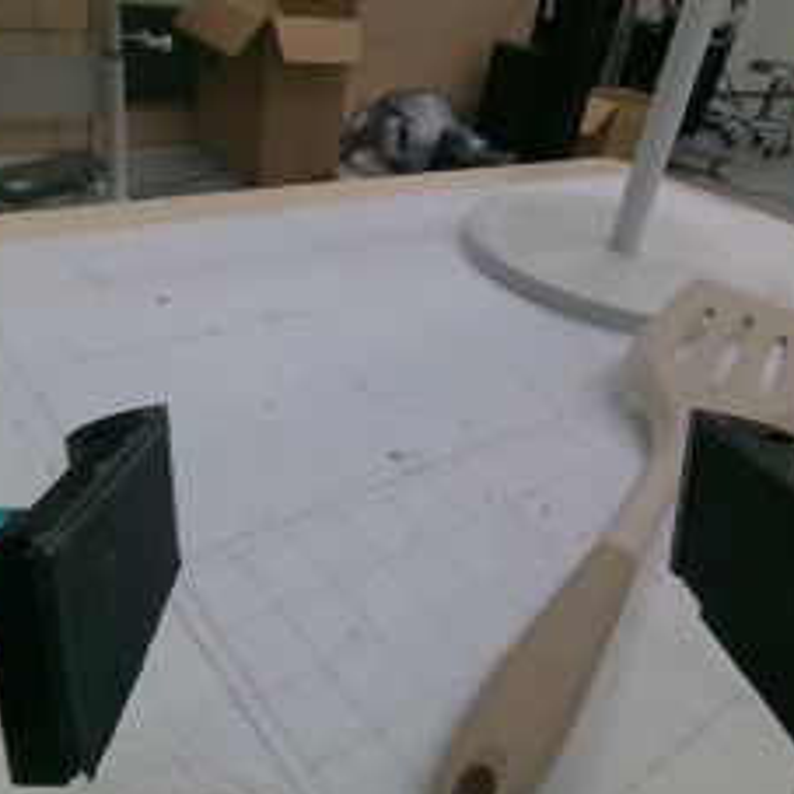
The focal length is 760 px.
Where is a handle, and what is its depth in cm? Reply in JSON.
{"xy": [515, 725], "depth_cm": 19.1}
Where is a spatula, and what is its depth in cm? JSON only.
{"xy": [764, 341], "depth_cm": 35.3}
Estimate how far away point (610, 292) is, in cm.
42.9
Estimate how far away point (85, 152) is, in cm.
227.0
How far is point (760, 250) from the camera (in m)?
0.567
